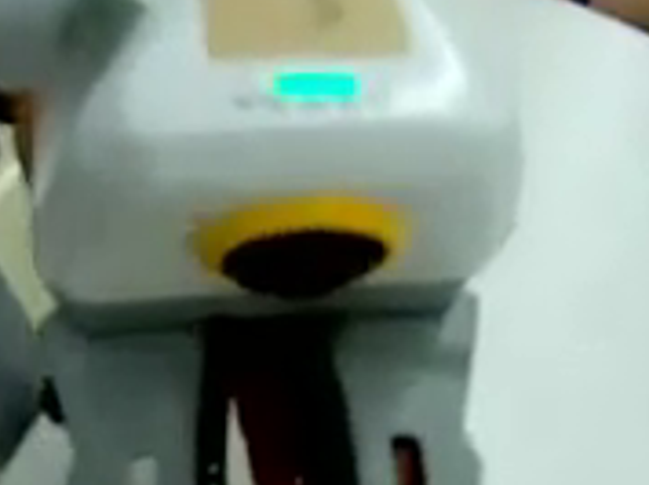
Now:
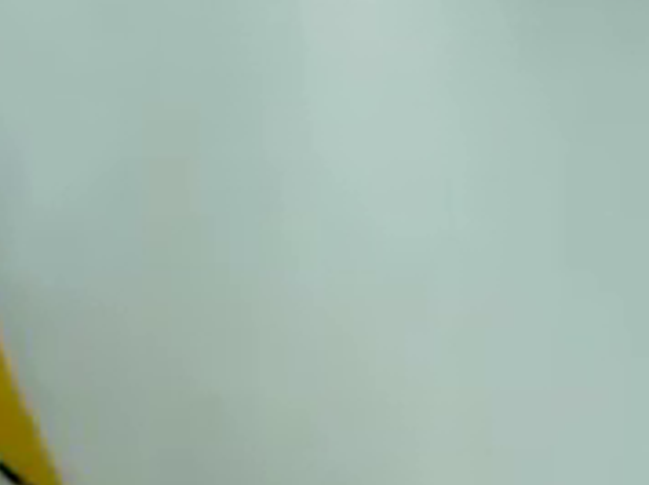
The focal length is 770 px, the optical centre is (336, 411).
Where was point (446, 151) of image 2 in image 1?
out of view
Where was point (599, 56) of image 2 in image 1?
out of view
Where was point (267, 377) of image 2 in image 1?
out of view
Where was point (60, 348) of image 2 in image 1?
out of view
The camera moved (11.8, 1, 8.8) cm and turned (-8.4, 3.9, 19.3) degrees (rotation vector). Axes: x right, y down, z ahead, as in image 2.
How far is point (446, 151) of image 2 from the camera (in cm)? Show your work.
In image 1: out of view, so can't triangulate
Estimated depth ≈ 22.6 cm
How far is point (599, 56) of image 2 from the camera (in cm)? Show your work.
In image 1: out of view, so can't triangulate
Estimated depth ≈ 25.6 cm
